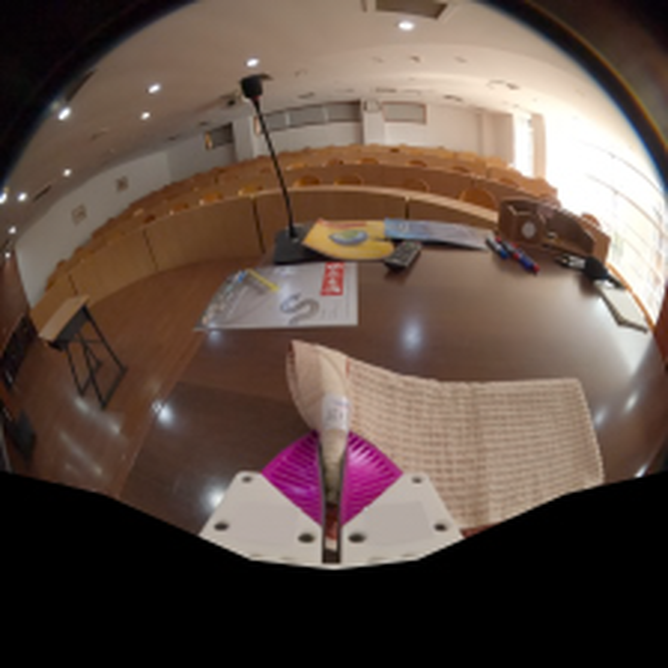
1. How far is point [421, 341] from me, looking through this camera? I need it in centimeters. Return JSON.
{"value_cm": 34}
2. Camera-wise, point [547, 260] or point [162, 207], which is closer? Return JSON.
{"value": "point [547, 260]"}
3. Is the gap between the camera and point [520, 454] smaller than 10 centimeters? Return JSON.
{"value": false}
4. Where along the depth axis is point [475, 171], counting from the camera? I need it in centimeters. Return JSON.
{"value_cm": 296}
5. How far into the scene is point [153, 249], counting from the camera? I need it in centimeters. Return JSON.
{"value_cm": 290}
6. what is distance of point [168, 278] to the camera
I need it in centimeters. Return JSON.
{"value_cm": 290}
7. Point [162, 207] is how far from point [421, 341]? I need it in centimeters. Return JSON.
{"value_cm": 496}
